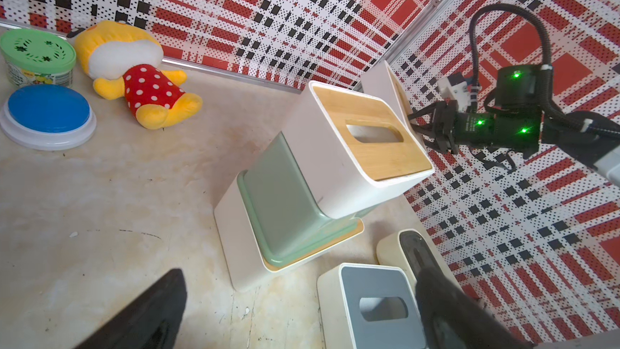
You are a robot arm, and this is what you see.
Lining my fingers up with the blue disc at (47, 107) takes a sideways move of 31.8cm left.
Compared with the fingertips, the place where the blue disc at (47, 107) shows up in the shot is higher.
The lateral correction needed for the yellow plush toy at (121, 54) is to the left.
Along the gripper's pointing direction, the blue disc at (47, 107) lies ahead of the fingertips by 22.6cm.
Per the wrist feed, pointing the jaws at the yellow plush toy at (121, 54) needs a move up.
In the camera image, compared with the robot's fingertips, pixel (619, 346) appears lower.
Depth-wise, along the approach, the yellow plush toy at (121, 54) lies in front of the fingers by 32.1cm.
